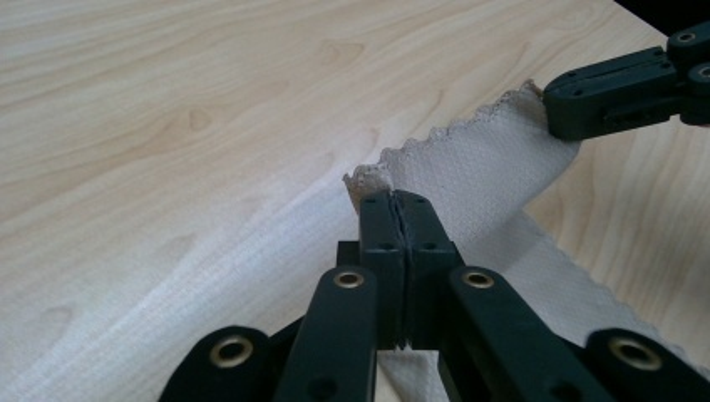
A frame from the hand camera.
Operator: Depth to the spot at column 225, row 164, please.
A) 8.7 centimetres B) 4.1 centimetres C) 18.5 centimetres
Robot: C)
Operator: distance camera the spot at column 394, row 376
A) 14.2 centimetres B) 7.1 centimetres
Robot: A)
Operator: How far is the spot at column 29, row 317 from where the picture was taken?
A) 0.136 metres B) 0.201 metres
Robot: A)
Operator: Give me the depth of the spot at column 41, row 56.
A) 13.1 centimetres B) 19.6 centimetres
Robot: B)
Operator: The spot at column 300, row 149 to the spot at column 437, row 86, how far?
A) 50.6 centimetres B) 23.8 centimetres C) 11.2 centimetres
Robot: C)
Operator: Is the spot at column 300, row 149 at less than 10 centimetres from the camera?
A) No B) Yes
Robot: A)
